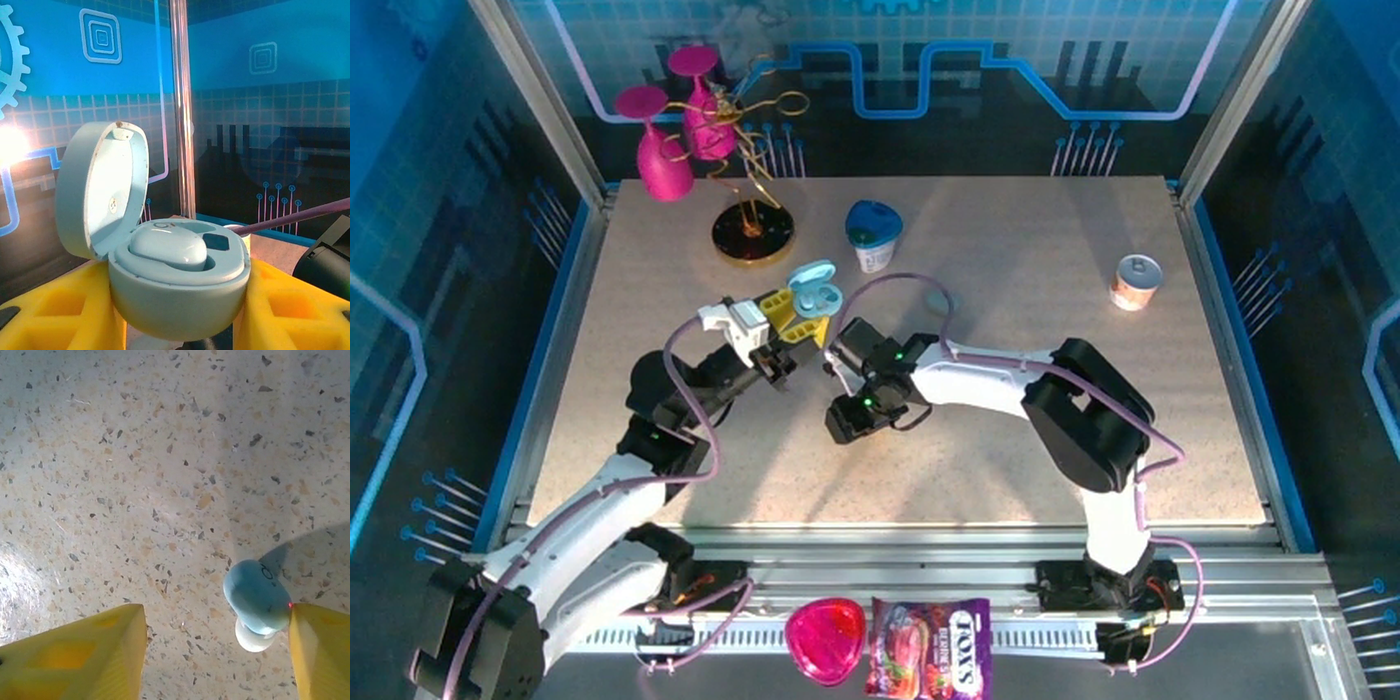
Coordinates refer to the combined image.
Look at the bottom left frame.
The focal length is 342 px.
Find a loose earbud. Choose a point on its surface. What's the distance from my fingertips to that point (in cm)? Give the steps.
Where the fingertips would meet: pixel (217, 621), depth: about 9.3 cm
Loose earbud: pixel (258, 597), depth: about 9.5 cm
Forward = object depth - fingertip depth = 9.5 - 9.3 = 0.2 cm
Right of the fingertips: about 1.1 cm
Down from the fingertips: about -0.6 cm
Straight-line distance = sqrt(forward^2 + right^2 + down^2) = sqrt(0.2^2 + 1.1^2 + (-0.6)^2) = 1.3 cm
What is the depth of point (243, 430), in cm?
9.9
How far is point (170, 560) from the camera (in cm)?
11.5
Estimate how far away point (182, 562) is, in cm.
11.4
